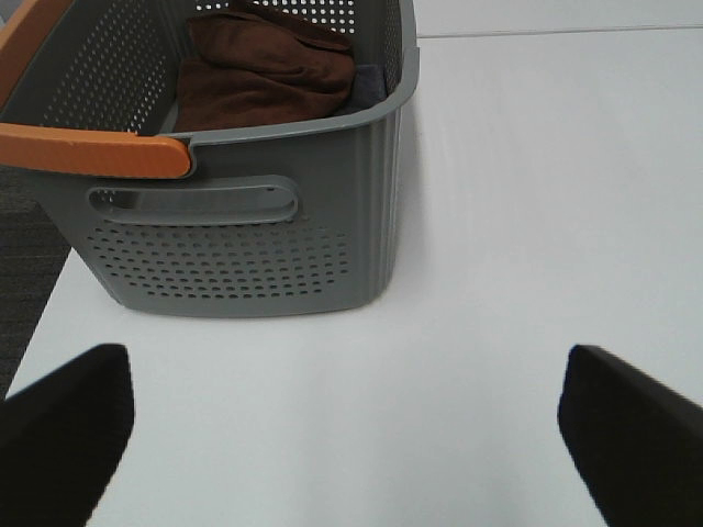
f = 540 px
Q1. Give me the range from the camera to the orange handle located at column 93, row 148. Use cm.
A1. 26.1 centimetres

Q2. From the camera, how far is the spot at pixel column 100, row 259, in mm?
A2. 358 millimetres

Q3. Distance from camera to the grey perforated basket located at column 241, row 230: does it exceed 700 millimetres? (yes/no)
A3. no

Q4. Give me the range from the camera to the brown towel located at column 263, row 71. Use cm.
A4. 51.8 centimetres

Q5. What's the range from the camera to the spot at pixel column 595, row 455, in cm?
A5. 10.8 centimetres

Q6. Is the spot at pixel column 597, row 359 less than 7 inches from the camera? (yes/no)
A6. yes

